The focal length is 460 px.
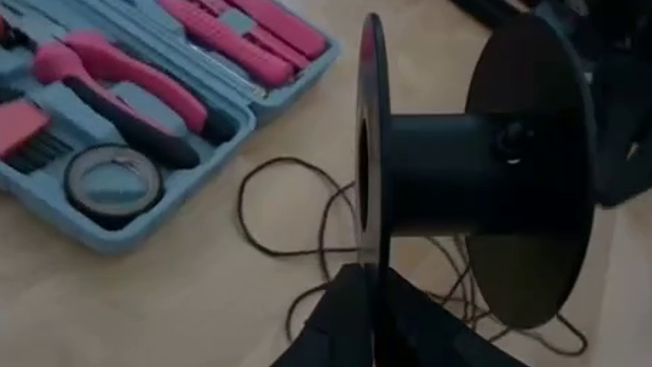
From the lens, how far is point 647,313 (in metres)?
0.356

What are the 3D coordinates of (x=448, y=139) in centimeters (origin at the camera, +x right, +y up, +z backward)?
(2.8, 1.0, -10.7)

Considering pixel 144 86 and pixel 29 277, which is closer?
pixel 29 277

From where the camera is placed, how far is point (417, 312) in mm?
79

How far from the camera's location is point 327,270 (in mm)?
259

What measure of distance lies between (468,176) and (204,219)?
0.582 feet

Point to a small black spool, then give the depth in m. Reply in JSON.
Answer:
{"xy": [471, 177], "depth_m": 0.104}

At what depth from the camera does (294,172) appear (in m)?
0.301

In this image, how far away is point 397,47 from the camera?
0.467m

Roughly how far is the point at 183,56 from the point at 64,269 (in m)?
0.147

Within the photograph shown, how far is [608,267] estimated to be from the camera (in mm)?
375

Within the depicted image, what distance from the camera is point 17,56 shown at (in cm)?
25.0

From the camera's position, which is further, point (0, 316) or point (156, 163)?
point (156, 163)

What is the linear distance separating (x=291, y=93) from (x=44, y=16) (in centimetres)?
15.0

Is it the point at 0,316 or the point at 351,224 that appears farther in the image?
the point at 351,224

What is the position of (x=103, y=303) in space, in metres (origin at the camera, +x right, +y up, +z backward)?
(-0.098, -0.053, -0.202)

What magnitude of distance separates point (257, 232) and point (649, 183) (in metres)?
0.206

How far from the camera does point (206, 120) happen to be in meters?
0.273
